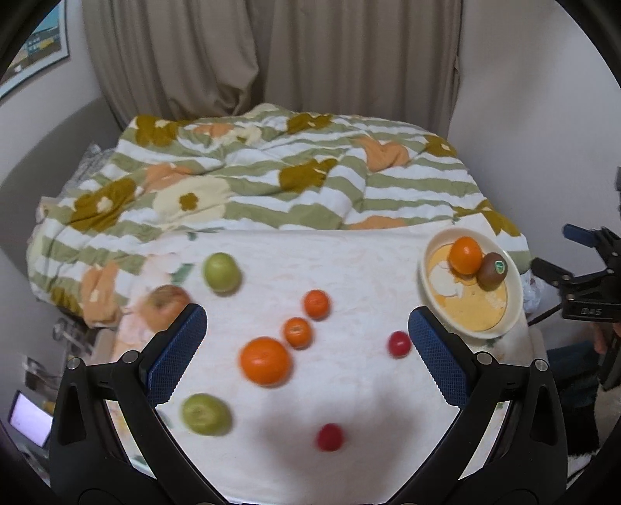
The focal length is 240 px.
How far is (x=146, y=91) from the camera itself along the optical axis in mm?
991

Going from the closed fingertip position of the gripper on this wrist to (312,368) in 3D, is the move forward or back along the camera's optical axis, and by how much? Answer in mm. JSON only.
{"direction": "forward", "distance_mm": 123}

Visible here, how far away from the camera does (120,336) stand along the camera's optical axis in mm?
256

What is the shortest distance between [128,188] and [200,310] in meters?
0.948

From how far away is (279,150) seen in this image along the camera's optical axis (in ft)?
2.960

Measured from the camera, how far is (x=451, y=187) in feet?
2.456

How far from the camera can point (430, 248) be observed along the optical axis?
33.7 cm

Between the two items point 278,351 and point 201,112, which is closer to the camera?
point 278,351

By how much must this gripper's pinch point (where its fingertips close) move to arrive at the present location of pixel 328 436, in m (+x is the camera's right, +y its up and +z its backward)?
(0.020, -0.169, -0.050)

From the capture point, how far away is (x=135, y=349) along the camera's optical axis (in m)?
0.249

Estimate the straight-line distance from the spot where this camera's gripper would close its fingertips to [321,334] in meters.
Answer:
0.175

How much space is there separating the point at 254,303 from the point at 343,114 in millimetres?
1312

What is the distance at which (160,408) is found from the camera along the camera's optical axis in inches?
7.96

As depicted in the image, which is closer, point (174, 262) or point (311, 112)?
point (174, 262)

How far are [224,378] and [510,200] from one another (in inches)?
43.26

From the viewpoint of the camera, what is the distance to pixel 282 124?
1.029m

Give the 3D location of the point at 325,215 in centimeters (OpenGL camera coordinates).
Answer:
(4.0, 5.4, -59.5)

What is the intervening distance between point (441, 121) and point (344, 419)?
4.838ft

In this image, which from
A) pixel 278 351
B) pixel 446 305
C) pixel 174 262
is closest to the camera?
pixel 278 351

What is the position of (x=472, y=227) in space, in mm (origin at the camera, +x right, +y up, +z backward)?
(322, 21, -390)

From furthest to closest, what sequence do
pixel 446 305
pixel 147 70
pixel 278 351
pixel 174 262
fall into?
pixel 147 70
pixel 174 262
pixel 446 305
pixel 278 351

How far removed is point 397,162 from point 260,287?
0.759m

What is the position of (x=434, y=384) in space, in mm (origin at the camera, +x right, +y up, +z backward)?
(157, -184, -227)

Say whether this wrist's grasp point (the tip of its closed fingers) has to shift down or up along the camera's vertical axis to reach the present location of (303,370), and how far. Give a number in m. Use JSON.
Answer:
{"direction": "down", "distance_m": 0.122}

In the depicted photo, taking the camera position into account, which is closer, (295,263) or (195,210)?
(295,263)

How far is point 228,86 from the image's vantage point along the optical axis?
1.022 m

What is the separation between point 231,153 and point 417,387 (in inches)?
36.21
